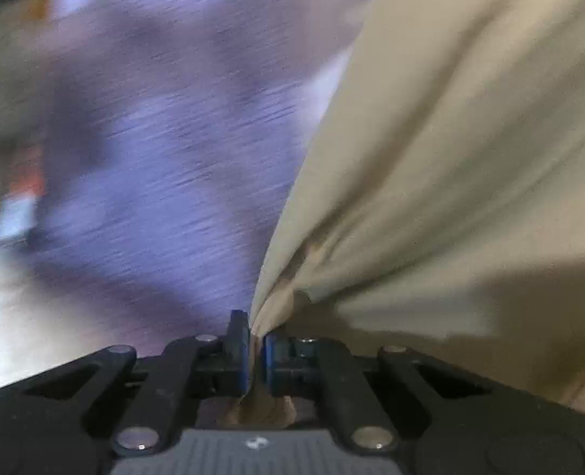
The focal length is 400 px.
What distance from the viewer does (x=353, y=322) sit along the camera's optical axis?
0.434 ft

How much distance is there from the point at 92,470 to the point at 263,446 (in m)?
0.026

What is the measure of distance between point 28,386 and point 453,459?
78mm

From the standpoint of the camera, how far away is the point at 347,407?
0.065m

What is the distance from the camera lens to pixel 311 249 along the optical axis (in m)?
0.122

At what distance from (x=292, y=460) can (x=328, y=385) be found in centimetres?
2.3

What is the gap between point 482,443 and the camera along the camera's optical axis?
0.052m

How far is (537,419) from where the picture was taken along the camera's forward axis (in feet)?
0.181

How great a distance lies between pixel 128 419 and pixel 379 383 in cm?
5.4

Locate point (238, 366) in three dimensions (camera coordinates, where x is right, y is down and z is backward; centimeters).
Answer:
(-1.2, 3.0, -8.9)

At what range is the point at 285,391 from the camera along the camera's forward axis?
0.093 m

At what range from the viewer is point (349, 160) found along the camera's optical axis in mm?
125

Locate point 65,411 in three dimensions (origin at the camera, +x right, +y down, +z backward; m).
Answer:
(-0.038, 0.030, -0.055)

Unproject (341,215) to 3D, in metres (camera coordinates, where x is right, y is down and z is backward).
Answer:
(0.015, -0.007, -0.124)

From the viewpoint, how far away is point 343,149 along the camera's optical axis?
0.410 ft

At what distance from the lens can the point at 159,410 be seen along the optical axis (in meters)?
0.061
